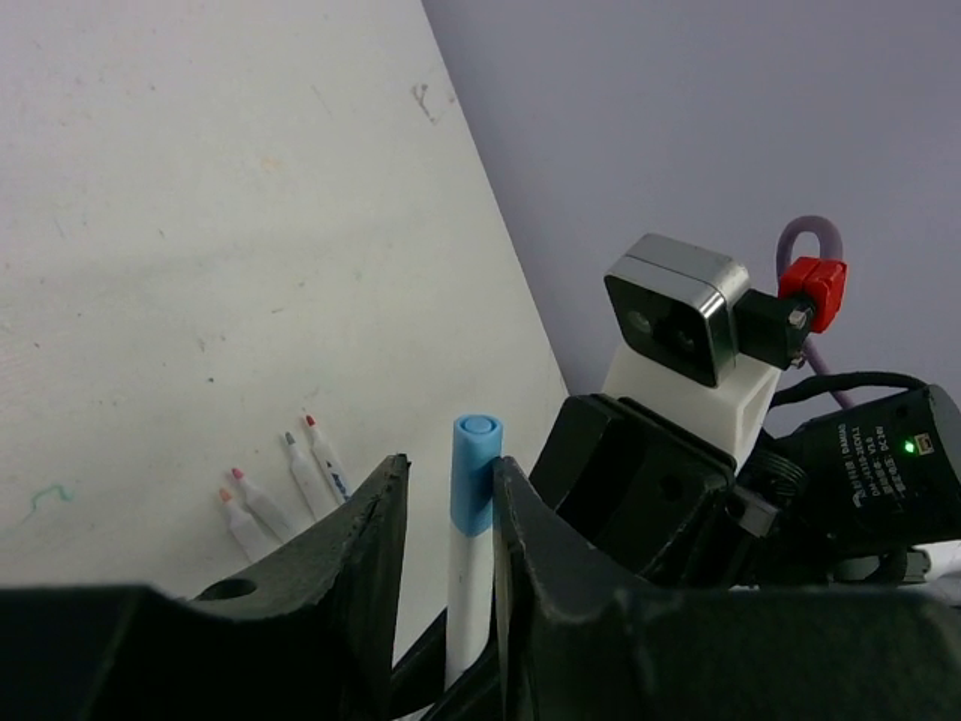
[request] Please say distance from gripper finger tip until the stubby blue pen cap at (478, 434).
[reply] about 1.2cm
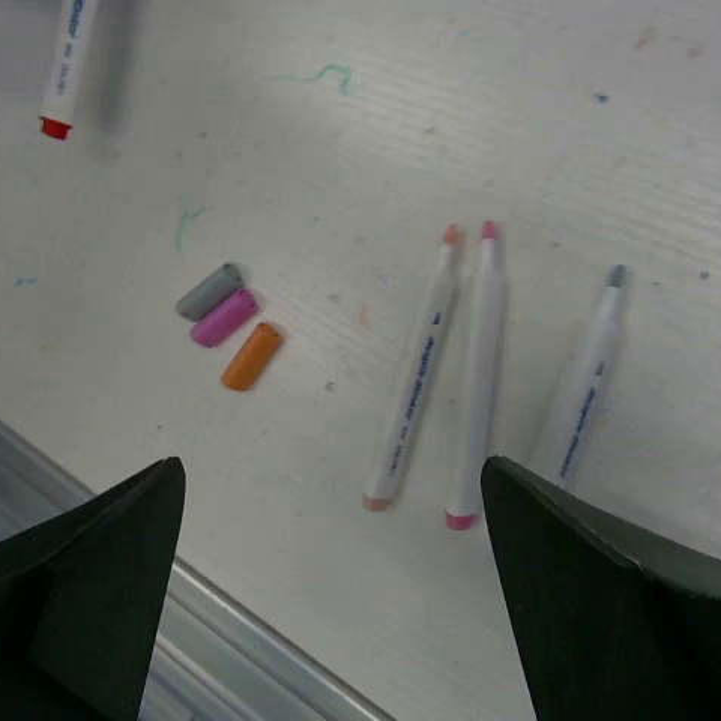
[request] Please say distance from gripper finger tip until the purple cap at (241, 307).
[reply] about 11.6cm
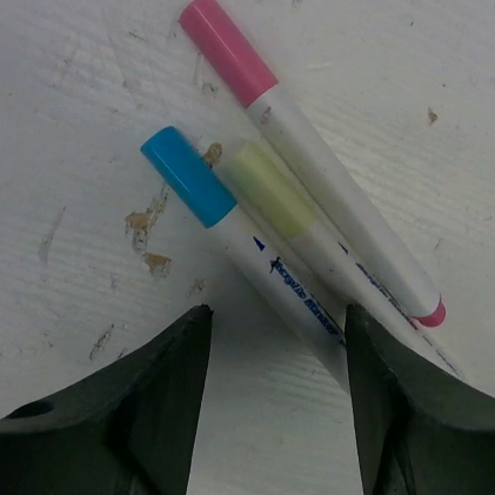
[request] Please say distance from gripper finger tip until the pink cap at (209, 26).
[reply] about 8.8cm
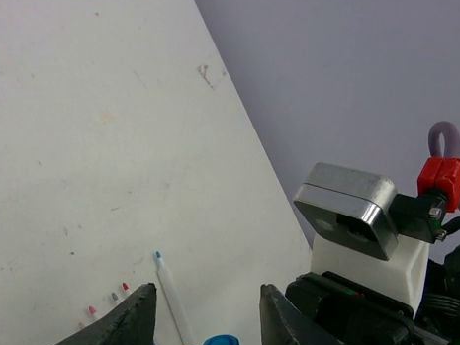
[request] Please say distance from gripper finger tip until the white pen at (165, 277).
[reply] about 26.5cm
